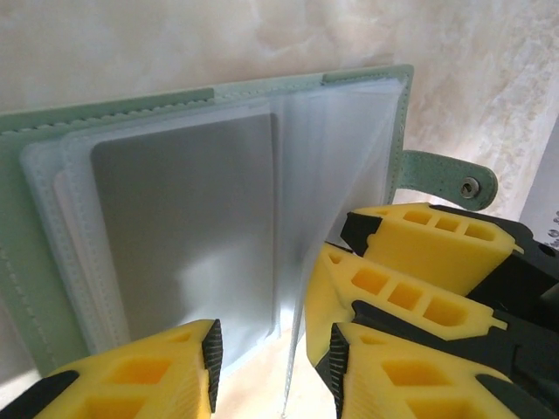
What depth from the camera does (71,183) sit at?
7.0 cm

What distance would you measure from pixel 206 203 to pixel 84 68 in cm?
4.1

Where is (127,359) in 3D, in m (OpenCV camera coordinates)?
(-0.030, 0.030, 0.070)

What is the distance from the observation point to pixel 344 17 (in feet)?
0.390

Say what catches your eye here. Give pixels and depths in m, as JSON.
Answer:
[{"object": "grey plastic card", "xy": [188, 236], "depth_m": 0.092}, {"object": "card holder", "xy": [35, 262], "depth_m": 0.074}]

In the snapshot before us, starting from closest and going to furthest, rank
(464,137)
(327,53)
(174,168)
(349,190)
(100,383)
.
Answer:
(100,383), (174,168), (327,53), (349,190), (464,137)

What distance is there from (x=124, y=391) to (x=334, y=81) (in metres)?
0.112

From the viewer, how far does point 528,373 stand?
0.079 m

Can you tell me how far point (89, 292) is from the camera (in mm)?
81

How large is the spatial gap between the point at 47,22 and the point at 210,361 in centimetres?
7.8

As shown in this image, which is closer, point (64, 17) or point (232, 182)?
point (64, 17)

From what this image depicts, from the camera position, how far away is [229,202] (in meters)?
0.098

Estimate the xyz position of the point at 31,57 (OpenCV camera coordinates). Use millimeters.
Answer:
(-46, -30, 65)

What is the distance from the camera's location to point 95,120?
0.074 meters

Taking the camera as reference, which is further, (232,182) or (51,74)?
(232,182)

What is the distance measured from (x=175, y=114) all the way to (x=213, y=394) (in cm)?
7.0

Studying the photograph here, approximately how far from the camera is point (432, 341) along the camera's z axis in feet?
0.285

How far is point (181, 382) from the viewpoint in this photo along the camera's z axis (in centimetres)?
6.1
